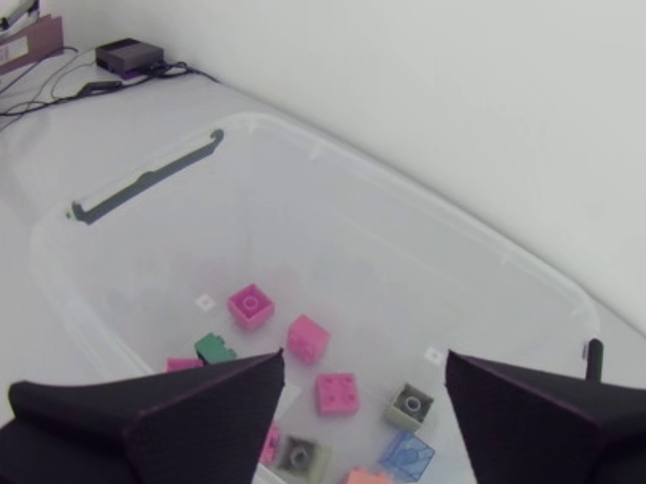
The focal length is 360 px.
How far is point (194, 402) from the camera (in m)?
0.061
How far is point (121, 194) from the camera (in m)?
0.176
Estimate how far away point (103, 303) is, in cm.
28.2
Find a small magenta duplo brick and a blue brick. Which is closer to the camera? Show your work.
Small magenta duplo brick: at (337, 383), depth ≈ 28.7 cm
Blue brick: at (407, 457), depth ≈ 26.0 cm
Compare the depths: 26.0 < 28.7
Answer: blue brick
